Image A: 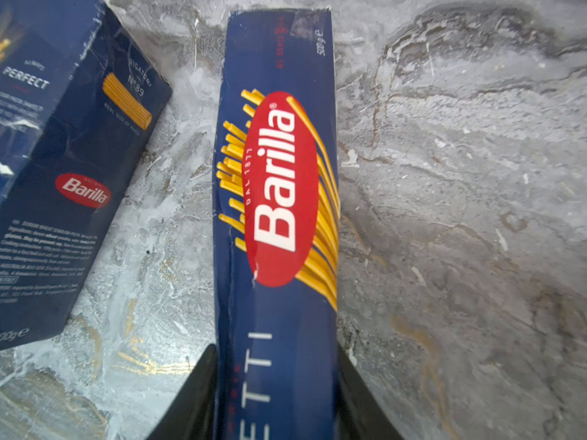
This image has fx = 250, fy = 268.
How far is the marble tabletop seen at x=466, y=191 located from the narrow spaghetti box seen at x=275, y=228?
It comes to 5.8 inches.
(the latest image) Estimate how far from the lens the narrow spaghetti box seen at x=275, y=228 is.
3.4 inches.
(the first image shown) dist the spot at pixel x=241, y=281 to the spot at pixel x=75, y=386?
Estimated: 6.8 inches.
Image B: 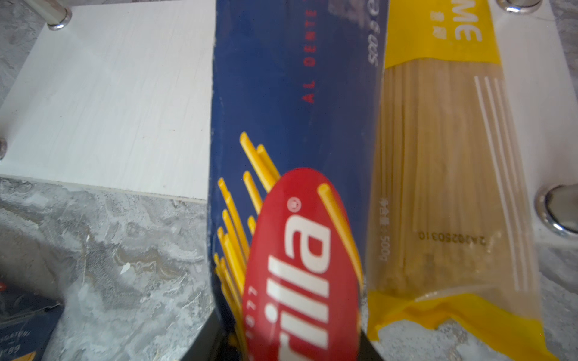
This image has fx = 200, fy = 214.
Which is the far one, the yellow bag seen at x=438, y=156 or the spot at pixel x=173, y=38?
Looks like the spot at pixel x=173, y=38.
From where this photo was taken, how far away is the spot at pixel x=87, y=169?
Approximately 7.0 inches.
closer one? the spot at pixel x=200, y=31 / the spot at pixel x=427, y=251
The spot at pixel x=427, y=251 is closest.
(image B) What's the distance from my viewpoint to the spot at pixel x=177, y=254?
It's 8.3 inches away.
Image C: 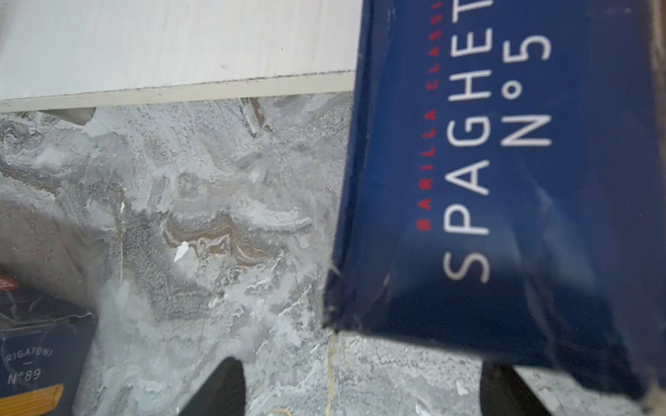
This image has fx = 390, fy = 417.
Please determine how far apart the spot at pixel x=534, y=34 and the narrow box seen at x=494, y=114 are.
About 0.7 inches.
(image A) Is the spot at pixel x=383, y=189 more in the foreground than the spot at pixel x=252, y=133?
No.
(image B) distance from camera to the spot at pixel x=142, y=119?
7.2 inches from the camera.
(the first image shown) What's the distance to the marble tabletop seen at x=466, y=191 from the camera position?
6.9 inches.
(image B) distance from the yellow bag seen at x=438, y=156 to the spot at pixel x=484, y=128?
About 1.2 inches.
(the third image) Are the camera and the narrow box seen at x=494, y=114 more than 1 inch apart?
Yes.
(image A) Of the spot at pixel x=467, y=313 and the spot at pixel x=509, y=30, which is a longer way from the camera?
I'd go with the spot at pixel x=509, y=30.
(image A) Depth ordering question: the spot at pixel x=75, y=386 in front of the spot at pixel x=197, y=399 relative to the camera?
No.
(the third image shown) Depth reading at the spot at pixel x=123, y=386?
9.9 inches or so.
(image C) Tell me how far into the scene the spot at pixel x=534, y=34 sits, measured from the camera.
The spot at pixel x=534, y=34 sits about 2.8 inches away.
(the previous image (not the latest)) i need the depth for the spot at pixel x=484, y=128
Approximately 4.4 inches.
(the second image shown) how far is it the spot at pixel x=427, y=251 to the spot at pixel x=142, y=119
The distance is about 9.0 inches.
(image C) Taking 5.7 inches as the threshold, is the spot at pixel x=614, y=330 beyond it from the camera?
No.
